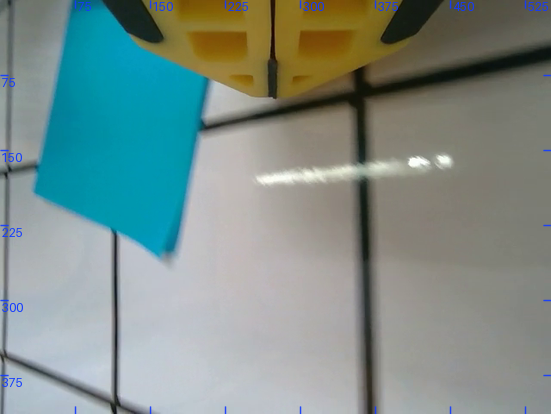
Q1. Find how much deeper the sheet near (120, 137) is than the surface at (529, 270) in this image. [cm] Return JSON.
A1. {"estimate_cm": 6.9}

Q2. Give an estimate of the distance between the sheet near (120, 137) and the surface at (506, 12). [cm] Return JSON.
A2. {"estimate_cm": 12.8}

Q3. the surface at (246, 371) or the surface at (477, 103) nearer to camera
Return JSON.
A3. {"estimate": "surface at (477, 103)"}

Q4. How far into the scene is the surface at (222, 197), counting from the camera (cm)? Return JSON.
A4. {"estimate_cm": 10.6}

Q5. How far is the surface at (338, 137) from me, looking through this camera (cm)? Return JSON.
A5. {"estimate_cm": 8.6}

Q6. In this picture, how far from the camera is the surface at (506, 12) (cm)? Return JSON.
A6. {"estimate_cm": 6.8}

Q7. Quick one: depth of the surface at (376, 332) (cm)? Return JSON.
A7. {"estimate_cm": 8.0}

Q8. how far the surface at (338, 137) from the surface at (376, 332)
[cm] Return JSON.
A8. {"estimate_cm": 4.8}

